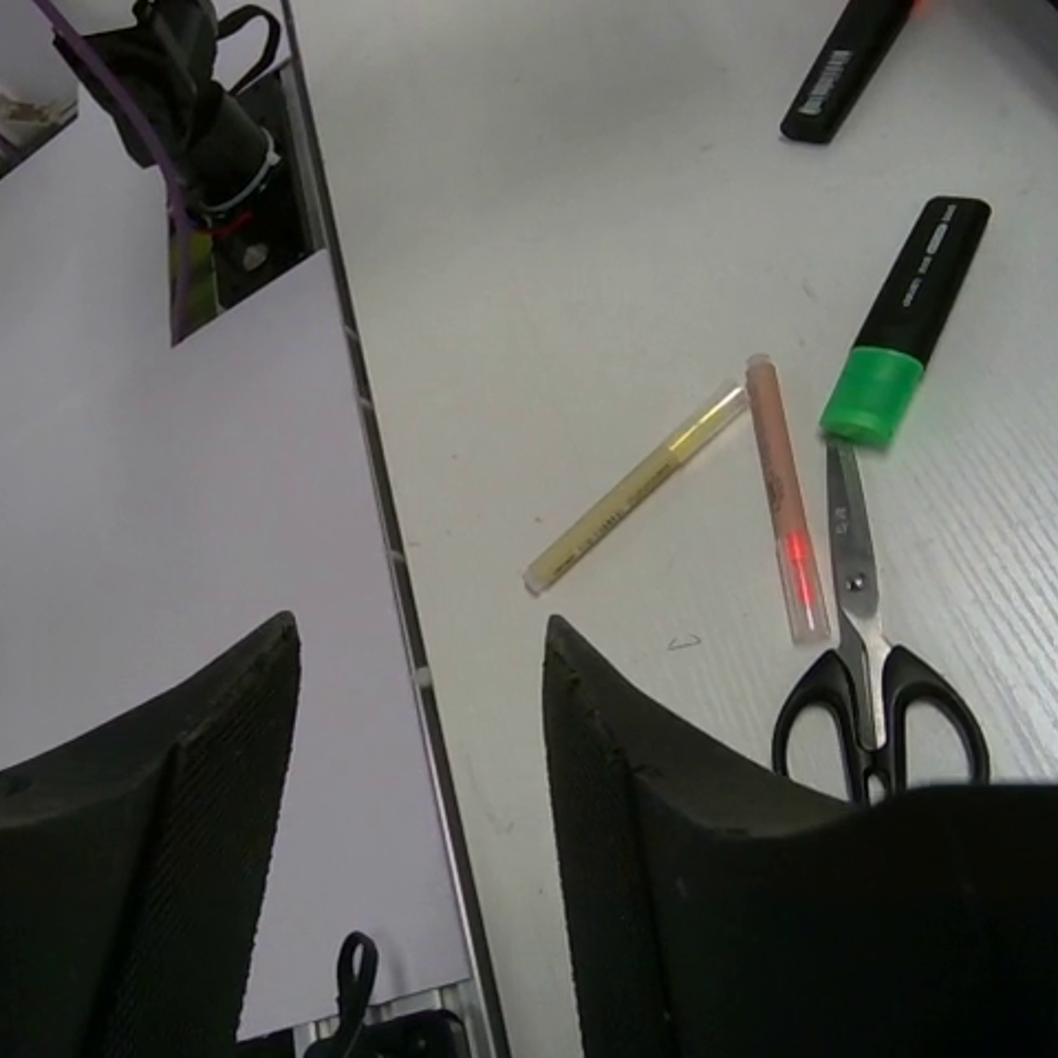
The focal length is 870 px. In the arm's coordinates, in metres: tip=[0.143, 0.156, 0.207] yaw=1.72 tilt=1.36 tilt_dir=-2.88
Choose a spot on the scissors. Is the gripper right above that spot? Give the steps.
Scissors: pixel (867, 682)
Going straight down, the gripper lands at: (694, 799)
Offset right in the image ~ 0.064 m
Offset up in the image ~ 0.034 m
Image right, in the arm's axes = (cos(yaw), sin(yaw)) = (cos(1.72), sin(1.72)) = (-0.149, 0.989)
Image up, in the arm's axes = (-sin(yaw), cos(yaw)) = (-0.989, -0.149)
Move = offset right * image right + offset up * image up = 0.064 * (-0.149, 0.989) + 0.034 * (-0.989, -0.149) = (-0.043, 0.058) m
New position = tip + move = (0.143, 0.156) + (-0.043, 0.058) = (0.100, 0.214) m
Distance to move = sqrt((-0.043)**2 + 0.058**2) = 0.072 m
Lined up (within 0.02 m)? 0.072 >= 0.02, so no
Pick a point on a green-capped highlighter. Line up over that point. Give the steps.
Green-capped highlighter: pixel (882, 373)
Going straight down, the gripper lands at: (694, 799)
Offset right in the image ~ 0.090 m
Offset up in the image ~ 0.143 m
Image right, in the arm's axes = (cos(yaw), sin(yaw)) = (cos(1.72), sin(1.72)) = (-0.149, 0.989)
Image up, in the arm's axes = (-sin(yaw), cos(yaw)) = (-0.989, -0.149)
Move = offset right * image right + offset up * image up = 0.090 * (-0.149, 0.989) + 0.143 * (-0.989, -0.149) = (-0.155, 0.068) m
New position = tip + move = (0.143, 0.156) + (-0.155, 0.068) = (-0.012, 0.224) m
Distance to move = sqrt((-0.155)**2 + 0.068**2) = 0.169 m
Lined up already (within 0.02 m)? 0.169 >= 0.02, so no
